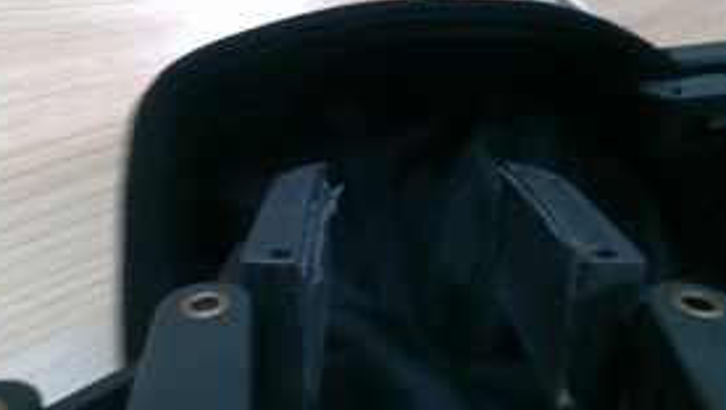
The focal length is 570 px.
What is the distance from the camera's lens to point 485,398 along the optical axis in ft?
0.557

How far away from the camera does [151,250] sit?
133mm

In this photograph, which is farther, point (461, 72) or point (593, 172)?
point (593, 172)

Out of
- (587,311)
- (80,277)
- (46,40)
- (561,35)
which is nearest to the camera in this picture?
(587,311)

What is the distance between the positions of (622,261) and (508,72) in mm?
108

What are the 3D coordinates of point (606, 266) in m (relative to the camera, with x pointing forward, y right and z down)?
(0.071, 0.030, 0.008)

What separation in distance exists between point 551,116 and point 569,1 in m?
0.230

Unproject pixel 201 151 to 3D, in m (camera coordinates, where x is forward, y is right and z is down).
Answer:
(0.157, -0.045, -0.015)

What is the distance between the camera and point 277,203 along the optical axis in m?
0.092

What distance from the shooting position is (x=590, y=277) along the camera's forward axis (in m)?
0.072

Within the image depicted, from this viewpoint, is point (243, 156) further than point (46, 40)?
No

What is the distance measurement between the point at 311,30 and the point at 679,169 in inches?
5.00

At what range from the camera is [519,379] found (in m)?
0.175

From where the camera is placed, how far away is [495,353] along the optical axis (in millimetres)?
174

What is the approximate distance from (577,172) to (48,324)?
0.175 m

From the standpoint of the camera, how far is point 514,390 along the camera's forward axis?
17.4cm

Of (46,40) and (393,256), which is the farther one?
(46,40)

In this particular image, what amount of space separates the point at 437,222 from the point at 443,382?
4.6cm

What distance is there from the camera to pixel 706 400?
54 mm

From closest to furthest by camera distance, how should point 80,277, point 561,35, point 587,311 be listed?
point 587,311 < point 561,35 < point 80,277

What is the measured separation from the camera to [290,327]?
76mm

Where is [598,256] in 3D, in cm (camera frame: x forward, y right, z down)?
(7.3, 3.0, 0.6)
